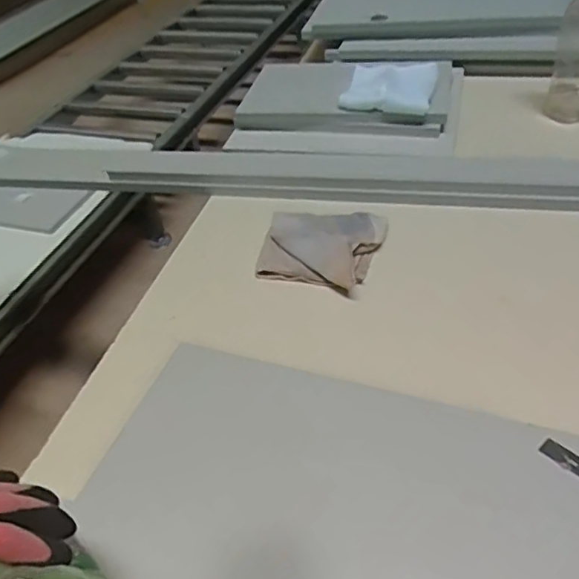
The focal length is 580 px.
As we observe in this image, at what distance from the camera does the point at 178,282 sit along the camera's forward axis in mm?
739

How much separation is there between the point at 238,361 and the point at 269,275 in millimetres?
153

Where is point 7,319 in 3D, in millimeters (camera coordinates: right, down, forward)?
(-704, 75, 1438)

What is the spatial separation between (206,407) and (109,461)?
0.11 meters

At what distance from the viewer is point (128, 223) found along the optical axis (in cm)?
185.4

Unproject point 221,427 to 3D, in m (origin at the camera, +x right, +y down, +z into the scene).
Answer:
(-0.072, 0.146, 0.615)

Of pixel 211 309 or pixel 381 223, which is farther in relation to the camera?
pixel 381 223

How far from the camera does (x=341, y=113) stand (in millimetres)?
939

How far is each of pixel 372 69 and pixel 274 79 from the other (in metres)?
0.19

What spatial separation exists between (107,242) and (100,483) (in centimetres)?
130.3

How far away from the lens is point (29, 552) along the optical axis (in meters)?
0.32

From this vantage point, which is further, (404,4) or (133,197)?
(133,197)

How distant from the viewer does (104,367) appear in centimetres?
66.1

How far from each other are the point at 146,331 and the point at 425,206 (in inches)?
16.18

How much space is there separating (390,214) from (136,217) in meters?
1.24

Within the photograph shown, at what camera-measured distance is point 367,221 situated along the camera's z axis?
78.3cm

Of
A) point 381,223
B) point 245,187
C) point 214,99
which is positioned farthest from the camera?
point 214,99

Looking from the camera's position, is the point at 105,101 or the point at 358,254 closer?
the point at 358,254

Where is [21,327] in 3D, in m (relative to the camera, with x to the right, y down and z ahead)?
(-0.706, 0.101, 1.517)

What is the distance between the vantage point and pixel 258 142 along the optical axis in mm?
961

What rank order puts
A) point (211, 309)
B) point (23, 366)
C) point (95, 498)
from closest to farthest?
point (95, 498) < point (211, 309) < point (23, 366)

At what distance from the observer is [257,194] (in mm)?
895

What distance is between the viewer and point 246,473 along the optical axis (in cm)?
61.6
